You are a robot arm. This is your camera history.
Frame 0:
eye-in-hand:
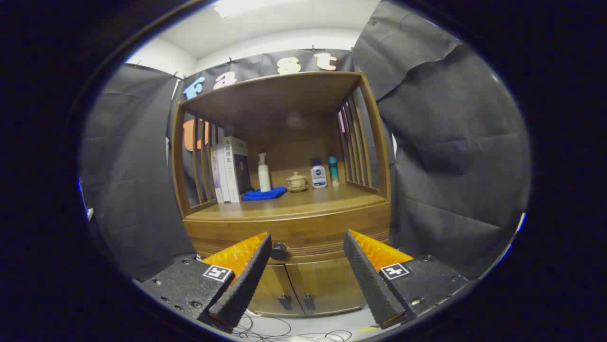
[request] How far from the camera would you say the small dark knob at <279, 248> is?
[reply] Approx. 29.4cm.
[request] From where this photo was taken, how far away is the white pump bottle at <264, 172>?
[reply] Approx. 63.0cm.
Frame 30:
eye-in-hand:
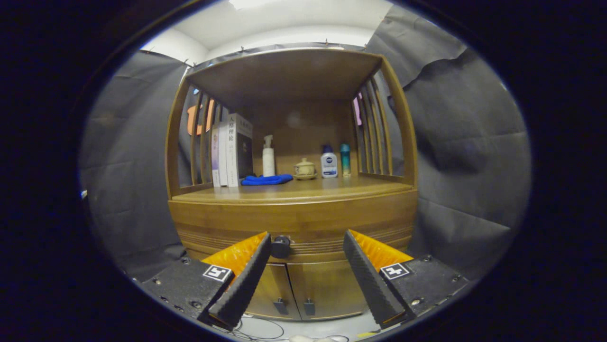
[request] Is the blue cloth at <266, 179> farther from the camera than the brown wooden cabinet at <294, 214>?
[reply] Yes.
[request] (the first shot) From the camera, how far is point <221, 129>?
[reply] Approx. 61.0cm.
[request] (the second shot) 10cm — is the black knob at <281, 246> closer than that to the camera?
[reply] No.
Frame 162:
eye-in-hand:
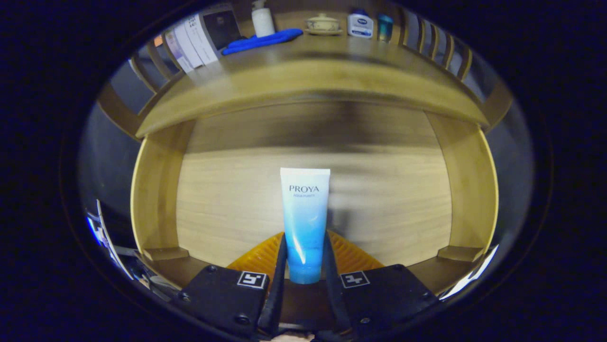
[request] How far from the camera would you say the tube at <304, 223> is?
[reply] Approx. 11.3cm.
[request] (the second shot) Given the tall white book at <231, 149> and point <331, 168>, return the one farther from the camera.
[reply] Point <331, 168>.
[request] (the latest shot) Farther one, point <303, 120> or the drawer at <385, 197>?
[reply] Point <303, 120>.
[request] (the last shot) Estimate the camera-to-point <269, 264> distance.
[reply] Approx. 8.4cm.
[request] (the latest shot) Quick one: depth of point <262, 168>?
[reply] Approx. 20.9cm.
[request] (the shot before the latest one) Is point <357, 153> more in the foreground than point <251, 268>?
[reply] No.
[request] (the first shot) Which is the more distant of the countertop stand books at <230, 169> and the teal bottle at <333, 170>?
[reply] The teal bottle.
